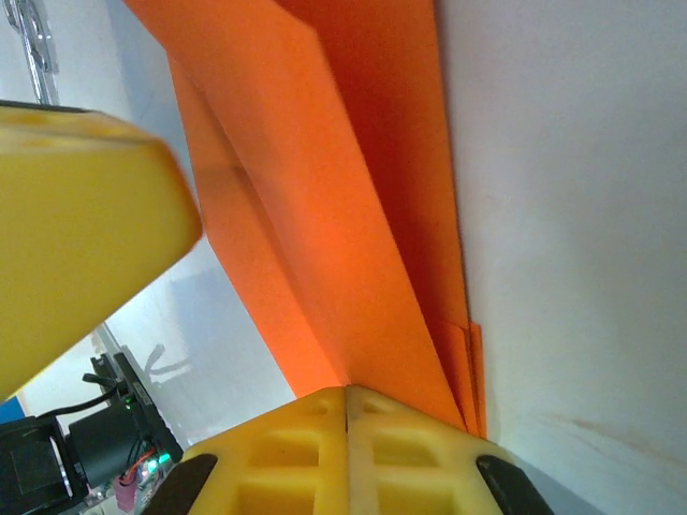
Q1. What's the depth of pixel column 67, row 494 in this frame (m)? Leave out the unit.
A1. 0.342

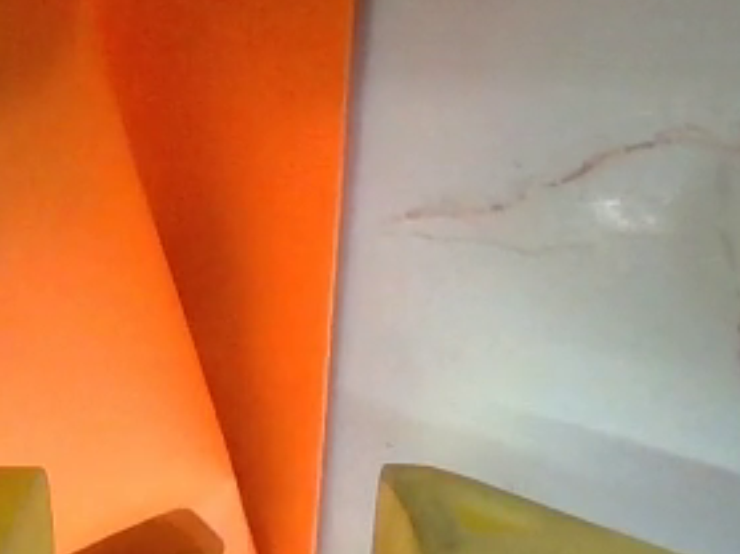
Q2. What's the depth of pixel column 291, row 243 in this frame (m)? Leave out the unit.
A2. 0.130

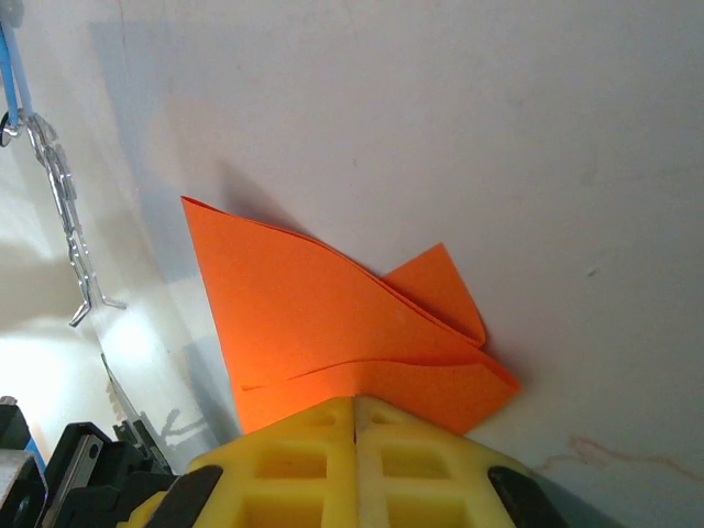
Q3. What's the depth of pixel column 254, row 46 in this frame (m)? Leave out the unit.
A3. 0.083

